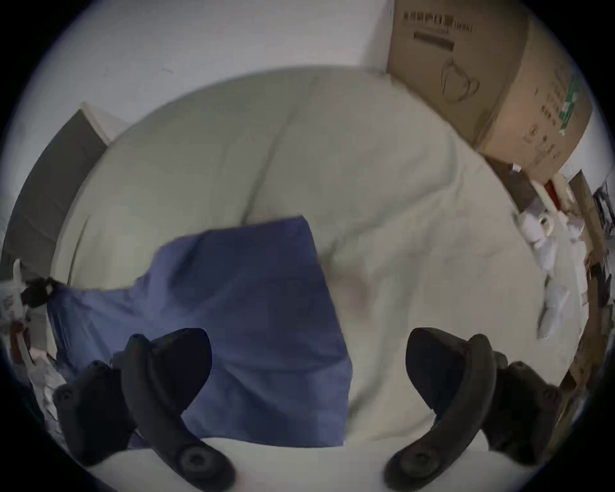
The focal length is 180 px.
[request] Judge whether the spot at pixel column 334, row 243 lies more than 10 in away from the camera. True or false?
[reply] false
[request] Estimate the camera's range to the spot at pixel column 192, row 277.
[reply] I'd say 13.6 cm.
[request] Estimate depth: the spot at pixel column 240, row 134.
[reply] 21.0 cm or so.
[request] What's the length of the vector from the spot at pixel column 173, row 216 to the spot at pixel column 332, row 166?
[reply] It's about 18.0 cm.
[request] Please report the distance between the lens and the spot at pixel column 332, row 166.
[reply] It's about 17.7 cm away.
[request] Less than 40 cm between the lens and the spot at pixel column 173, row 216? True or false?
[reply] true
